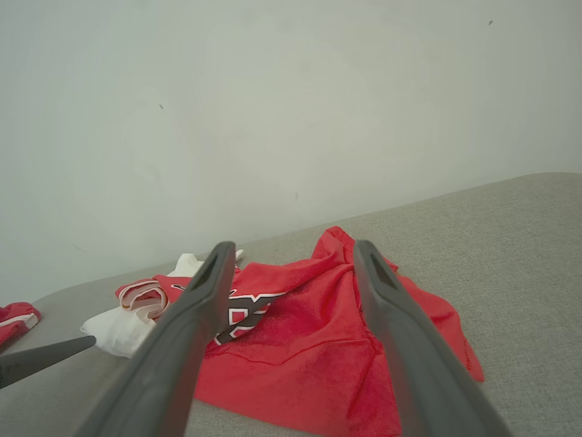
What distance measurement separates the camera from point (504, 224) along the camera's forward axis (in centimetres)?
32.4

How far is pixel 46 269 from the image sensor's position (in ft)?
2.58

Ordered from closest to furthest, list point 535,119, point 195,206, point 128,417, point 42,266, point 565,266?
point 128,417
point 565,266
point 535,119
point 195,206
point 42,266

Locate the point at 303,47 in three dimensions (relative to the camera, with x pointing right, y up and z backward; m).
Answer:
(0.020, 0.278, -0.475)

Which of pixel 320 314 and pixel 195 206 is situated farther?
pixel 195 206

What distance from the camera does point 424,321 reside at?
0.242 ft

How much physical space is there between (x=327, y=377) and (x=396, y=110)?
445 millimetres

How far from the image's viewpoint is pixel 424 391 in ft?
0.20

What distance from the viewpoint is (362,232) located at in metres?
0.40

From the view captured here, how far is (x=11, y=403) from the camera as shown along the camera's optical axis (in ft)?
1.08

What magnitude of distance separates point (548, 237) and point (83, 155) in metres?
0.78

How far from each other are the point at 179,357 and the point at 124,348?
0.27 meters

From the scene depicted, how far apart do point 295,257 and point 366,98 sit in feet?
0.99

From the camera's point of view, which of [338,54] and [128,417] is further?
[338,54]

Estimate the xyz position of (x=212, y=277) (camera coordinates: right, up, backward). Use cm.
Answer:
(-2.3, -1.7, -8.9)

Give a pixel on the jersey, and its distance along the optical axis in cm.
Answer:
(310,340), 23.0 cm

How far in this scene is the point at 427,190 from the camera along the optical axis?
564 mm

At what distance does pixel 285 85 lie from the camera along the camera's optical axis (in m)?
0.51
